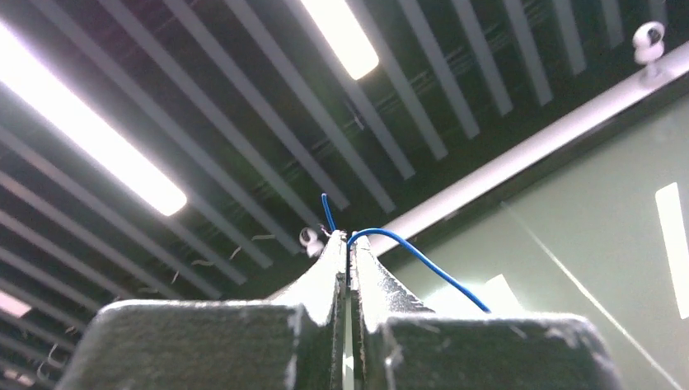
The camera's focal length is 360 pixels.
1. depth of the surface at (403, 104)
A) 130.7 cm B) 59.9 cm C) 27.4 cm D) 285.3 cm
A
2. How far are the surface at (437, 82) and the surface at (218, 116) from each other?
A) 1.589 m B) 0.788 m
B
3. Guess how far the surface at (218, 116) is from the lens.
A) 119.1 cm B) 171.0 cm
A
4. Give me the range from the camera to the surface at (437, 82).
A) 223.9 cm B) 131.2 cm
B
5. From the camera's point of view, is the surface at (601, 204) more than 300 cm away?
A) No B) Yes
A
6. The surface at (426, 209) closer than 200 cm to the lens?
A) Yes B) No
A
